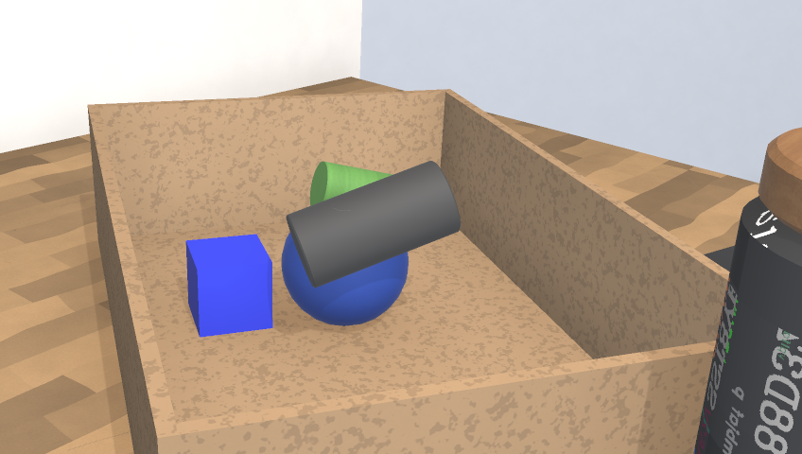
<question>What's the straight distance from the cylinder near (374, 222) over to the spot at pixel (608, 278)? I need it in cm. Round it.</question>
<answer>10 centimeters.</answer>
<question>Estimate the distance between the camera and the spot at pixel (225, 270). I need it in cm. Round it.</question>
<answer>41 centimeters.</answer>
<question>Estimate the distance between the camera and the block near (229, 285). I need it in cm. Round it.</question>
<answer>41 centimeters.</answer>
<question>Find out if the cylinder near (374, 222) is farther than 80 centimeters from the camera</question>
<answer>No.</answer>
